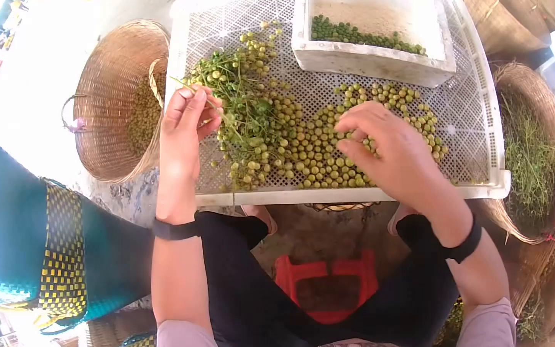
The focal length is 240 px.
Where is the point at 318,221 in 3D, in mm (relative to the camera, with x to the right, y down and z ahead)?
(162, 187, 909)

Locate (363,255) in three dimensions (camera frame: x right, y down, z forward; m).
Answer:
(0.338, 0.315, 0.840)

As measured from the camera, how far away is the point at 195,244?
30.3 cm

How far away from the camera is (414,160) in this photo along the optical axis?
0.210 metres

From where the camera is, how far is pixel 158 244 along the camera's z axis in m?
0.274

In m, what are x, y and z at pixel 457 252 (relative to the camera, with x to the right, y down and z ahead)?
(0.208, 0.084, 0.201)

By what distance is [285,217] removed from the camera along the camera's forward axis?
0.942 metres

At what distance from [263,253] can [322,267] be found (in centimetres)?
28.1

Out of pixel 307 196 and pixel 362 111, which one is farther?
pixel 307 196

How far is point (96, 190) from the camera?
49.82 inches

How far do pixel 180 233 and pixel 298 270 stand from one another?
0.483 m

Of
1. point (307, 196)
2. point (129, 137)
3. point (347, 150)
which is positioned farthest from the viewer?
point (129, 137)

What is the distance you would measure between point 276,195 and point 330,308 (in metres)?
0.712

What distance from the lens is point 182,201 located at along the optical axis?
0.926 feet

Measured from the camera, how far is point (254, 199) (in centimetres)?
45.9

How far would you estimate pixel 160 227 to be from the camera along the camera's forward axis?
27.2 cm

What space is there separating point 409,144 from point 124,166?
0.997 meters

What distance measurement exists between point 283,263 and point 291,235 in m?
0.119

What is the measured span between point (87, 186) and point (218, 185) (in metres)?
1.383

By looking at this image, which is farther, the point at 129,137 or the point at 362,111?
the point at 129,137

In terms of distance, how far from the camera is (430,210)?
0.700ft

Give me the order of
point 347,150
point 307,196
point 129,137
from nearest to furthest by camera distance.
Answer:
point 347,150 < point 307,196 < point 129,137

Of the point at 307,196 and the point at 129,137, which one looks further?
the point at 129,137
